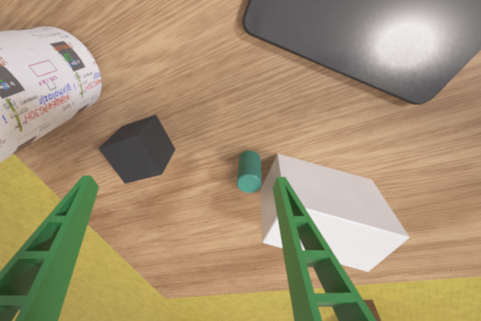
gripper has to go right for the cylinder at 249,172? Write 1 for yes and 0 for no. 1
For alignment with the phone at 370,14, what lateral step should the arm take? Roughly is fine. Right by 11 cm.
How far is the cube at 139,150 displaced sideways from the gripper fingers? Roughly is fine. Left by 4 cm.
